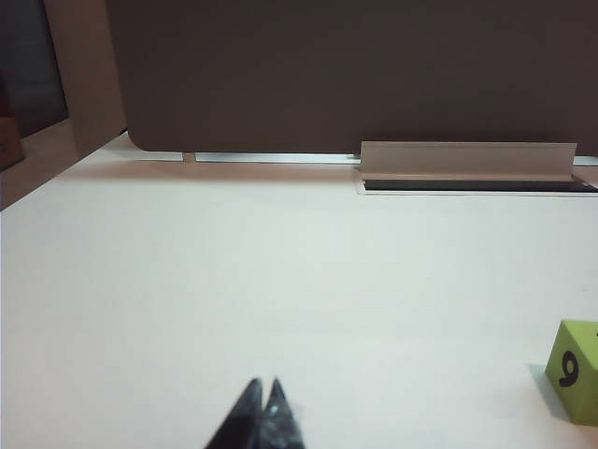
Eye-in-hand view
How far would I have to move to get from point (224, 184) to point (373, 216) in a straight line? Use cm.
26.1 cm
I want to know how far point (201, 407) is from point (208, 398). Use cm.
0.8 cm
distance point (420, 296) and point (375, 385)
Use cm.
12.9 cm
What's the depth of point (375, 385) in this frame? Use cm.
31.6 cm
